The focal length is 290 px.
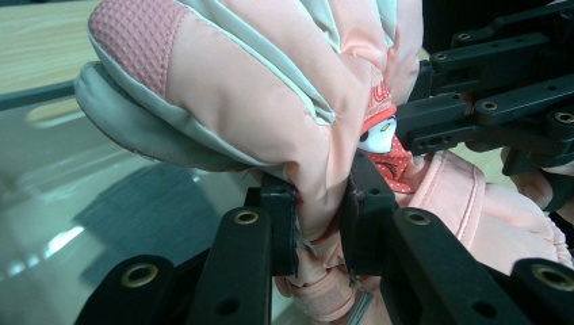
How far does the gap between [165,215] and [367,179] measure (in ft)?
0.765

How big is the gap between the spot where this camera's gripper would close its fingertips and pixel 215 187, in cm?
20.5

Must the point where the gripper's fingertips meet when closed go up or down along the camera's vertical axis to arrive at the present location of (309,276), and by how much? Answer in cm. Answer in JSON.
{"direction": "down", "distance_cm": 3.0}

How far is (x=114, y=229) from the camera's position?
9.79 inches

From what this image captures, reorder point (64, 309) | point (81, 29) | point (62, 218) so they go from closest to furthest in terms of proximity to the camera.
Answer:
point (64, 309), point (62, 218), point (81, 29)

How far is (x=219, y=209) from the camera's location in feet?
0.955

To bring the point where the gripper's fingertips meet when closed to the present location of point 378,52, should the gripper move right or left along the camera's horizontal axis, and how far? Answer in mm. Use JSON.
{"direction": "right", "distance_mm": 18}

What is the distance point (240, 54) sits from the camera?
0.236 ft

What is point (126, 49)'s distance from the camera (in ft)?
0.220

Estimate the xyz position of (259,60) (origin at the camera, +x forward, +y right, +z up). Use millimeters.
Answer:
(74, -7, 26)

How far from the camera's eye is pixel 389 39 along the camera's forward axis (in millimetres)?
93

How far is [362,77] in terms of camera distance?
86 millimetres

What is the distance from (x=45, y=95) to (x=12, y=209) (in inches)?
3.93

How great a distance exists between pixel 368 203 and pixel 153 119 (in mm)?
61

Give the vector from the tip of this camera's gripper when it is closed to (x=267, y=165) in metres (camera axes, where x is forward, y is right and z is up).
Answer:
(-0.030, -0.015, 0.007)

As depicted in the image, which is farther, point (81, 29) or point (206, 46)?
point (81, 29)

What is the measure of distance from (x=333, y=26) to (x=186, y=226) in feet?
0.781

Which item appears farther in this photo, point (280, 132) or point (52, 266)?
point (52, 266)

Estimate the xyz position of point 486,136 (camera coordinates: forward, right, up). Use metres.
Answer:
(0.114, 0.078, 0.010)

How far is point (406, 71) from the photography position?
0.346ft

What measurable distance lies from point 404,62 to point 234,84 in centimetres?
6.2

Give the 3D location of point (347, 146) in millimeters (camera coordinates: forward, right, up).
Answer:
(87, 18, 5)

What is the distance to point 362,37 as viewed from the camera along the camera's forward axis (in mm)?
87

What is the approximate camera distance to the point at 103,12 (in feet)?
0.220

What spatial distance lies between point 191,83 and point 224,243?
3.8cm

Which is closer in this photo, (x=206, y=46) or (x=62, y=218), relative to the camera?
(x=206, y=46)

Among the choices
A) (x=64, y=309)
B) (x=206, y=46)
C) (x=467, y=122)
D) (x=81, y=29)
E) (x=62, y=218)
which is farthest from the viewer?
(x=81, y=29)
